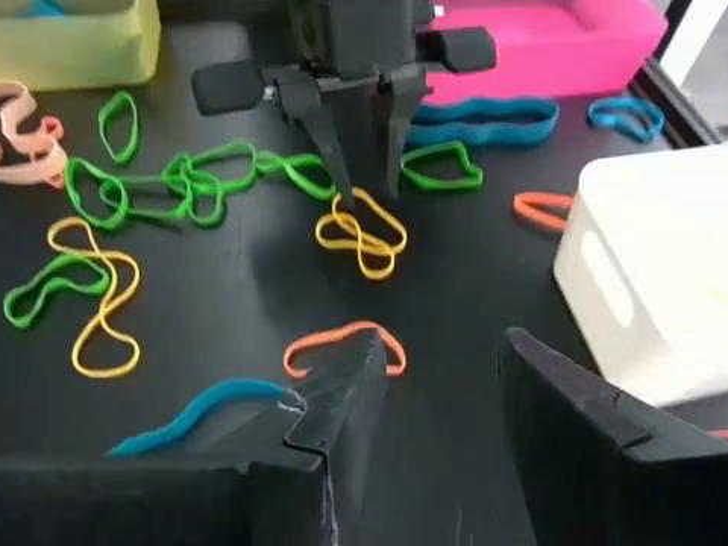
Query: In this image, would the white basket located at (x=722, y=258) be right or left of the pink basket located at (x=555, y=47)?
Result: right
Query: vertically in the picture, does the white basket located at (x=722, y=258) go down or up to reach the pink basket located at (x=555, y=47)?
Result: up
